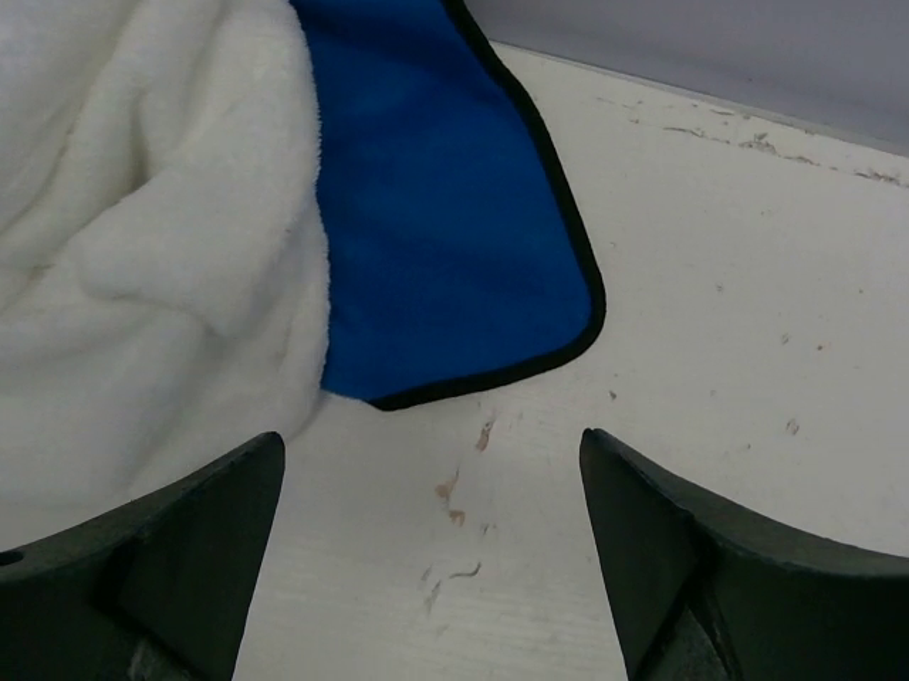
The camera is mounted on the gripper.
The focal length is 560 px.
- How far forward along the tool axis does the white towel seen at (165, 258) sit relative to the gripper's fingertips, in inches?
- 3.6 in or so.
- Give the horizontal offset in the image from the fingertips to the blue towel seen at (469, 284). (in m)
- Just about 0.012 m right.
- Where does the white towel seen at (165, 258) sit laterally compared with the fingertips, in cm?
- 11.0 cm left or so.
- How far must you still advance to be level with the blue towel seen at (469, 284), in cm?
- 12.6 cm along the approach axis.
